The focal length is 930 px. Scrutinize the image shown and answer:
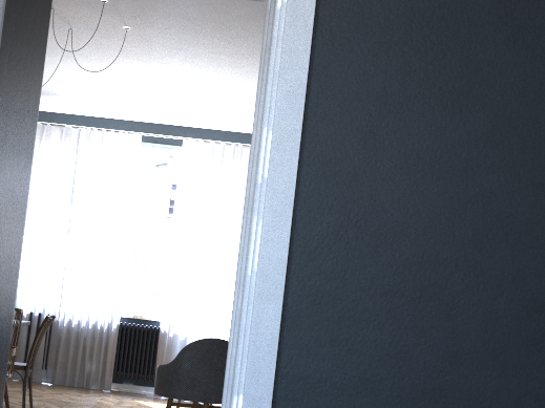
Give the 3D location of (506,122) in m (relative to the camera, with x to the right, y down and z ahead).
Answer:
(0.61, -0.21, 2.51)

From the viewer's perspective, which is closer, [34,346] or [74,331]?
[34,346]

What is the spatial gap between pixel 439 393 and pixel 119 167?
784 centimetres

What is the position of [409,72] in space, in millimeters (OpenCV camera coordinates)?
(354, -341, 2509)

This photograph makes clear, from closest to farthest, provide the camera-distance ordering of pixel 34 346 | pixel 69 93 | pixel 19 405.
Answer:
pixel 34 346
pixel 19 405
pixel 69 93

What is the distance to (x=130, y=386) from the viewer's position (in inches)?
388

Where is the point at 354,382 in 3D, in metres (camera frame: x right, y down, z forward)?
(0.21, 0.46, 2.41)

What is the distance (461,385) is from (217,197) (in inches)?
299

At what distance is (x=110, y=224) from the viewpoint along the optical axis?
9817mm

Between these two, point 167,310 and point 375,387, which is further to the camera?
point 167,310

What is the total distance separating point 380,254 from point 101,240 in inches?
302

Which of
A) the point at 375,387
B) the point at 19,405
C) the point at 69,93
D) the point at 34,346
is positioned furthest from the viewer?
the point at 69,93

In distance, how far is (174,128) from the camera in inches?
402

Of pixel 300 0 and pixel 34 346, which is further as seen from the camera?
pixel 34 346

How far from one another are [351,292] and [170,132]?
793cm

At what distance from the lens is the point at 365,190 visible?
97.2 inches

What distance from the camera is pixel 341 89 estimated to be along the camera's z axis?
2494 mm

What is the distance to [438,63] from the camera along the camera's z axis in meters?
2.52

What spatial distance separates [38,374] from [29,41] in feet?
20.2

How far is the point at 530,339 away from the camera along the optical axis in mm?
2454

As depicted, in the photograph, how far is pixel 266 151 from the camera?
2.45 m

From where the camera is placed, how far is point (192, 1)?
6.18 metres

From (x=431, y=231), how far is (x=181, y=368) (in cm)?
419
